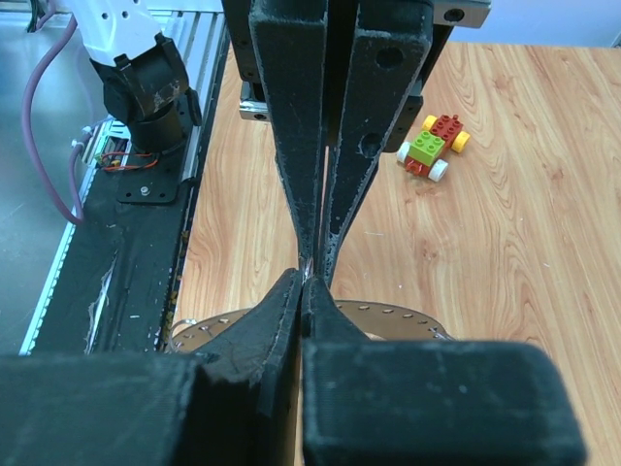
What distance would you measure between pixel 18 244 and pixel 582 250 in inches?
25.41

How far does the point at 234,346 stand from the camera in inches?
3.28

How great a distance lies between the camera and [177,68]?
0.450 m

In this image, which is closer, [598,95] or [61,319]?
[61,319]

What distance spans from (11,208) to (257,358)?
1.781 feet

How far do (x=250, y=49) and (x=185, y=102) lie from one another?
48.1cm

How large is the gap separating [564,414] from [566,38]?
2.992 ft

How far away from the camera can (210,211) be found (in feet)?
1.639

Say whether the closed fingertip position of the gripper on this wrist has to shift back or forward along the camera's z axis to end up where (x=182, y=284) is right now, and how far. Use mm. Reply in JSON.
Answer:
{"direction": "forward", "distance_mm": 299}

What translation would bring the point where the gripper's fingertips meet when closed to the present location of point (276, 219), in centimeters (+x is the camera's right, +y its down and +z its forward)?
(-3.8, -3.3, 34.6)

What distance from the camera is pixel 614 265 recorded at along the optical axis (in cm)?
46.9

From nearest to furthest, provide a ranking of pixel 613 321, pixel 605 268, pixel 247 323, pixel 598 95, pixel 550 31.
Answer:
pixel 247 323 < pixel 613 321 < pixel 605 268 < pixel 598 95 < pixel 550 31

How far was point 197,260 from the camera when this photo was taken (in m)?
0.464

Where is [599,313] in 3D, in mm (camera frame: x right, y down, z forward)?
(312, 87, 438)

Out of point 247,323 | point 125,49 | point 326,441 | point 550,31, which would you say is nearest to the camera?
point 326,441

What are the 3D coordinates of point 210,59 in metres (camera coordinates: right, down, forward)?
(-0.156, -0.270, 0.648)

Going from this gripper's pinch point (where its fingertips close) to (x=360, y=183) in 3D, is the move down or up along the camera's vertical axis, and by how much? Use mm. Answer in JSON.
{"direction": "up", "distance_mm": 35}

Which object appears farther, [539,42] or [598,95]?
[539,42]

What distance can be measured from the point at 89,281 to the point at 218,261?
0.444 ft

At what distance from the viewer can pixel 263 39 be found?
113mm

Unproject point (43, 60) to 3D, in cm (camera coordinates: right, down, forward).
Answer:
(-24.4, -15.8, 38.2)

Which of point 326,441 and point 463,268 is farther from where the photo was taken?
point 463,268

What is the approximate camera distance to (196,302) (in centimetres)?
43.8

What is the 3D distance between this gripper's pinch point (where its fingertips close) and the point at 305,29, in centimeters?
8.1

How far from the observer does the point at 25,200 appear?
0.499m

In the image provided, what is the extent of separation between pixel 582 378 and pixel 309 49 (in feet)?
1.441

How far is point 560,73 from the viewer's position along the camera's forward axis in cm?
65.5
